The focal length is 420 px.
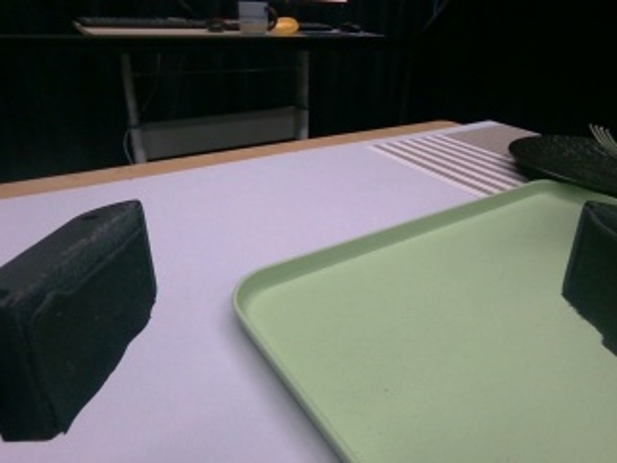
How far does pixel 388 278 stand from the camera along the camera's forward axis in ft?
0.955

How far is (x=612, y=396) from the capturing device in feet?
0.659

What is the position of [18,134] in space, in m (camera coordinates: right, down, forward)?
(-0.942, -0.317, 1.403)

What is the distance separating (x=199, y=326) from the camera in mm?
250

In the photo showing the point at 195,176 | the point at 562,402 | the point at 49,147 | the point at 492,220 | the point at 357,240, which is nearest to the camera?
the point at 562,402

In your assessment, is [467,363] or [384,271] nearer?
[467,363]

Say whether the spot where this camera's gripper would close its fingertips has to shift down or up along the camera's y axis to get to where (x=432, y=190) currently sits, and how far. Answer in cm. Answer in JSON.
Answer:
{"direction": "up", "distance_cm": 4.7}

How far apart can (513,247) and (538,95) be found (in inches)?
29.77

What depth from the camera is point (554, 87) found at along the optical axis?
2.889 ft

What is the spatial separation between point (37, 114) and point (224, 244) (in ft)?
4.656

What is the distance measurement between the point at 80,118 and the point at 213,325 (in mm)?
1531

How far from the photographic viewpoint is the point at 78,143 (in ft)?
5.033

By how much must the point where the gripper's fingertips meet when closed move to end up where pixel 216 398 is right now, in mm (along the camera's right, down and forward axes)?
(-60, 79, 94)

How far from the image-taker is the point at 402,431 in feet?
0.607

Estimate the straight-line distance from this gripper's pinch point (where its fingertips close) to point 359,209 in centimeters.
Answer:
29.0

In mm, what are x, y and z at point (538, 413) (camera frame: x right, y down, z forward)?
(110, 87, 193)

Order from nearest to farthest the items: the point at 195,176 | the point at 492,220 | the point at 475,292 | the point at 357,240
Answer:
the point at 475,292
the point at 357,240
the point at 492,220
the point at 195,176

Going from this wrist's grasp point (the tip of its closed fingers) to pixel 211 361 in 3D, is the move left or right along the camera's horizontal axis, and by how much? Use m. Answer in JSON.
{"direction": "left", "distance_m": 0.067}

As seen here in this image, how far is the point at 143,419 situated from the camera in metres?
0.194

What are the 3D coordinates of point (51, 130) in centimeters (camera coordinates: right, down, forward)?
(-87.4, -34.5, 146.4)

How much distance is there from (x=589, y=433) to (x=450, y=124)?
648 mm

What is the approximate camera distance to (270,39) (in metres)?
1.138

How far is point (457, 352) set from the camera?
0.748 feet

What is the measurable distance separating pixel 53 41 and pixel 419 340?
1.060 metres

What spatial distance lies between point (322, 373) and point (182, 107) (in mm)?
1641

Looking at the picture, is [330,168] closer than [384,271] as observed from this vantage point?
No

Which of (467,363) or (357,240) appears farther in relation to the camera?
(357,240)
